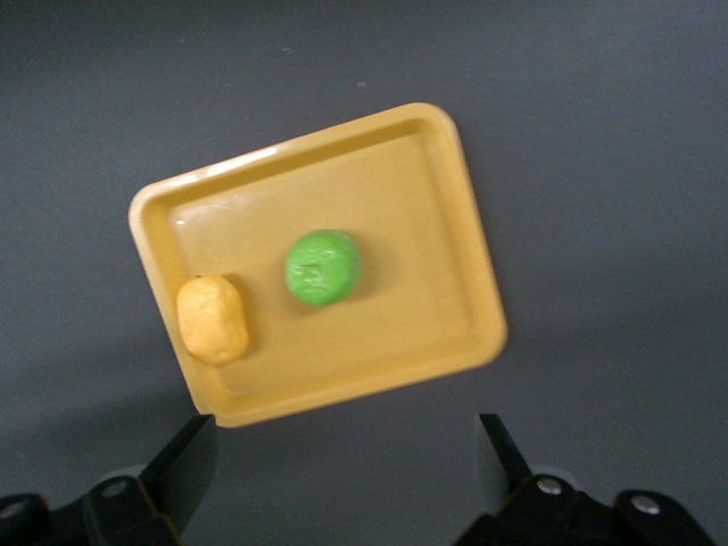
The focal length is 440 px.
distance camera the tray near column 421, row 228
Report lengths in m. Number only.
0.446

What's the spatial distance between pixel column 320, row 47 and pixel column 524, row 163, in m? Number only.
0.229

Pixel column 461, row 133 is how far from the tray near column 421, row 228, in m? Number only.
0.100

For this image, determine the depth of pixel column 524, row 163. Report lengths in m. Number only.
0.432

Need depth of pixel column 461, row 133 from the camera. Report lengths in m. Number only.
0.430

